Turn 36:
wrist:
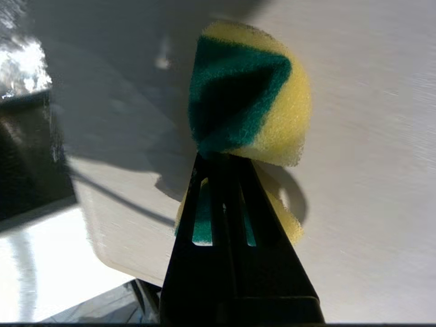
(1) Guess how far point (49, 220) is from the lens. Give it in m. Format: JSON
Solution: {"result_m": 0.197}
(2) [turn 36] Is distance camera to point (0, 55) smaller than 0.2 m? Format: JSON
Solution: {"result": false}
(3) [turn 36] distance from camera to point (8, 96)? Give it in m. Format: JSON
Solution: {"result_m": 0.317}
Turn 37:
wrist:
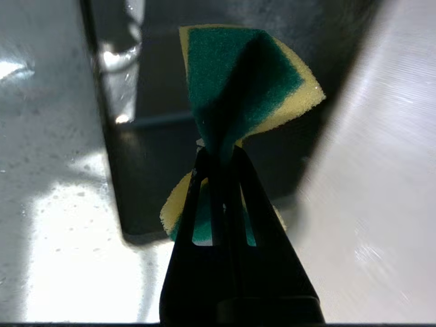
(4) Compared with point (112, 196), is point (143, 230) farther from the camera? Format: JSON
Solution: {"result": true}
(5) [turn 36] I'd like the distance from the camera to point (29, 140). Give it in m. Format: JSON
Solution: {"result_m": 0.280}
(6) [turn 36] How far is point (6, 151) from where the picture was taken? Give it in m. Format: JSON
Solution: {"result_m": 0.266}
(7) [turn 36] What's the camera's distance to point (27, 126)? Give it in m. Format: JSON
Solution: {"result_m": 0.297}
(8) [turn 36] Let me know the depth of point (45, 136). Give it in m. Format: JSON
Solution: {"result_m": 0.282}
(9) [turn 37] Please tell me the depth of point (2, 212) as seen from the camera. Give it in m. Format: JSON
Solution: {"result_m": 0.170}
